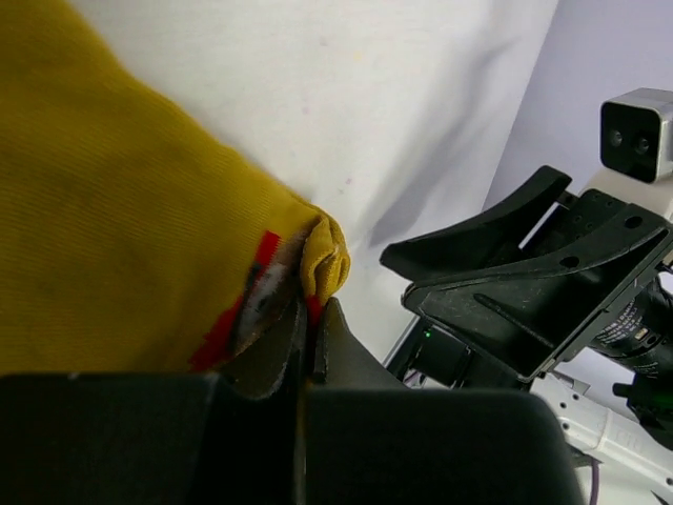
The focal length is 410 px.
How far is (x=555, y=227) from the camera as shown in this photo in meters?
0.24

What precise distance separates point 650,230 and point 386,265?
0.13m

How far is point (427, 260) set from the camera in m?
0.24

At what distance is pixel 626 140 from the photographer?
22.1cm

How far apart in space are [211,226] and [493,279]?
0.466 ft

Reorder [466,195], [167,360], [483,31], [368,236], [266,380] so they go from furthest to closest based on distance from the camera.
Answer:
[466,195] > [483,31] > [368,236] > [167,360] > [266,380]

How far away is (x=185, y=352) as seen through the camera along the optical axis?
114mm

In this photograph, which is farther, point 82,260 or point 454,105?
point 454,105

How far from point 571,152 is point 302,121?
1.921 feet

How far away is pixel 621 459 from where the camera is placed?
42.7 cm

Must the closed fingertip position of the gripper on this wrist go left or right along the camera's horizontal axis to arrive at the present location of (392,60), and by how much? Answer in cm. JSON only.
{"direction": "right", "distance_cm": 3.0}

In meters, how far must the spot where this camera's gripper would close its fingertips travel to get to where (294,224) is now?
0.03

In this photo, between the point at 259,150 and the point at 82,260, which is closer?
the point at 82,260

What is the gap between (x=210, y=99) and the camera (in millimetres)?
97

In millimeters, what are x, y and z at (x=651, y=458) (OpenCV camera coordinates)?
(325, 209, 419)

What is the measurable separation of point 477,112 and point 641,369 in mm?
229

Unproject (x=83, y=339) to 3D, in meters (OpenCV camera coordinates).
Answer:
(-0.052, 0.017, 0.084)

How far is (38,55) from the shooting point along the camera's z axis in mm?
64

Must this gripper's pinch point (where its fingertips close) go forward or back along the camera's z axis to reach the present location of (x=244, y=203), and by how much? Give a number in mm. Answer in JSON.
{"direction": "back", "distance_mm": 38}

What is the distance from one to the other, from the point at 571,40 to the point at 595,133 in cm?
12.7

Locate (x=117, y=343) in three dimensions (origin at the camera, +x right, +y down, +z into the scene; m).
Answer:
(-0.049, 0.020, 0.092)

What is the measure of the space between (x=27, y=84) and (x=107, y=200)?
0.88 inches

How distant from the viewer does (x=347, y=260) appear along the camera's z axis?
0.15 m

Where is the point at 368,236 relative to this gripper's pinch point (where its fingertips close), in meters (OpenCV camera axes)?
(0.025, -0.029, 0.088)

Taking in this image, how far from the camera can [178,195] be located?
0.304ft

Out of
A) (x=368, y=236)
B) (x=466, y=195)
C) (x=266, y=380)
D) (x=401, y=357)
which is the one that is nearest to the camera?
(x=266, y=380)

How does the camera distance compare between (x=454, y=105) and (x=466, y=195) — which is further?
(x=466, y=195)
